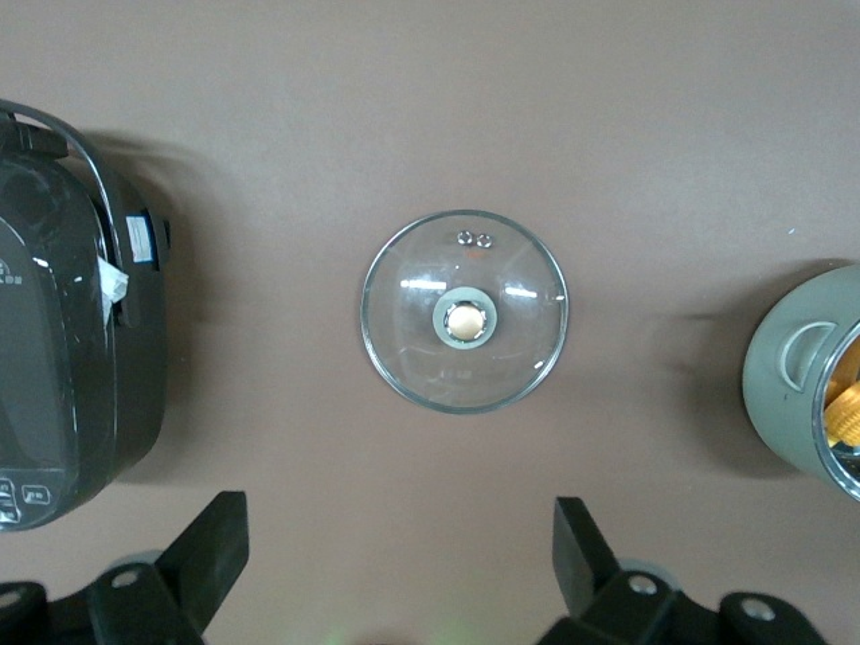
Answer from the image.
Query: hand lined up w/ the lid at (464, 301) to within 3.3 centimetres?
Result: no
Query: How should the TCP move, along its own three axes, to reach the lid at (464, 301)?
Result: 4.2 centimetres right, 5.6 centimetres up, 40.1 centimetres forward
